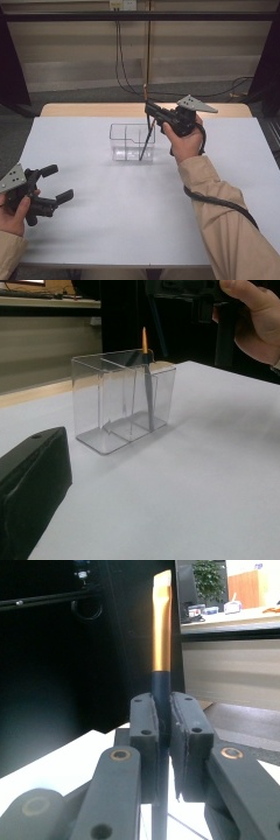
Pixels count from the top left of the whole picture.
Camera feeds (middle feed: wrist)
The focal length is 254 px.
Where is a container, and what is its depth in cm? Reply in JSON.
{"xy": [113, 405], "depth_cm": 27.1}
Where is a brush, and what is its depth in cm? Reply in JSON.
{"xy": [147, 387], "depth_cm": 30.5}
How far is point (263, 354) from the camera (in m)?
0.337
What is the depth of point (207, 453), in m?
0.321
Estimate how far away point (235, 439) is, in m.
0.362
